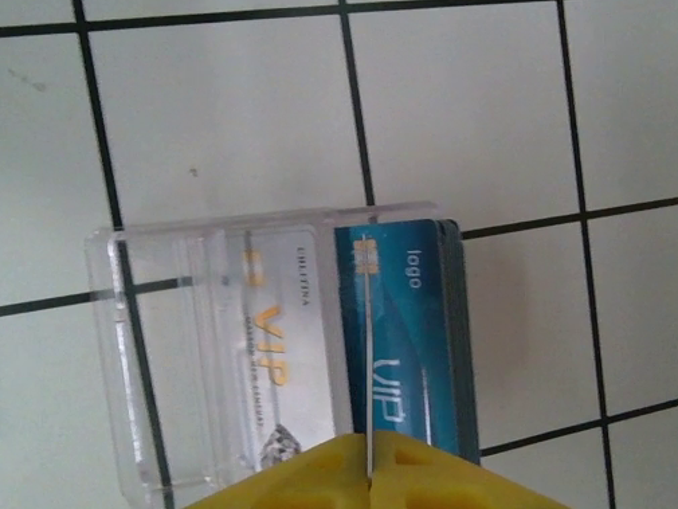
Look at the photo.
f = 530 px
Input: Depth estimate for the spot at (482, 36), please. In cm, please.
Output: approx. 22.9 centimeters
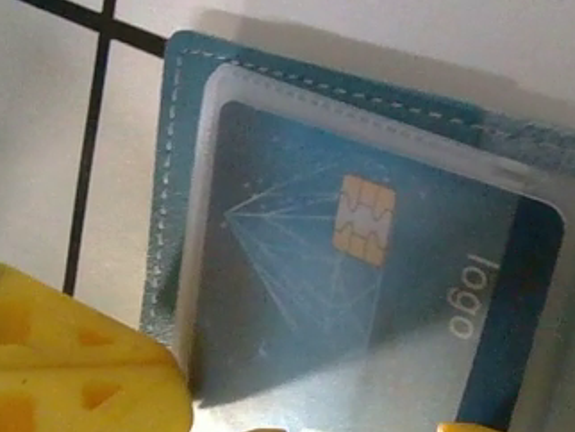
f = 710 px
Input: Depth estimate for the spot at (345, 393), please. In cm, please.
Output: approx. 10.3 centimeters
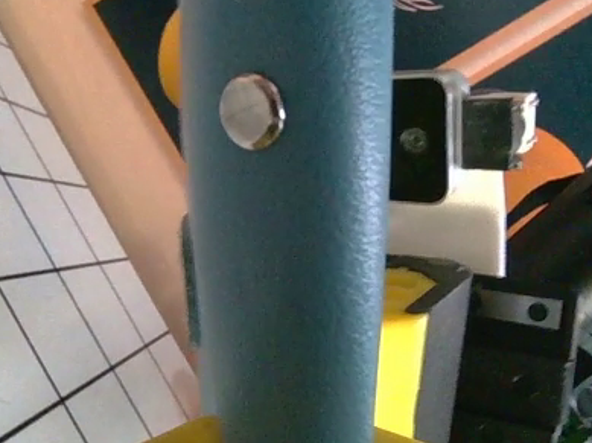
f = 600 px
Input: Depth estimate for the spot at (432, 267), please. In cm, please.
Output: approx. 18.2 centimeters
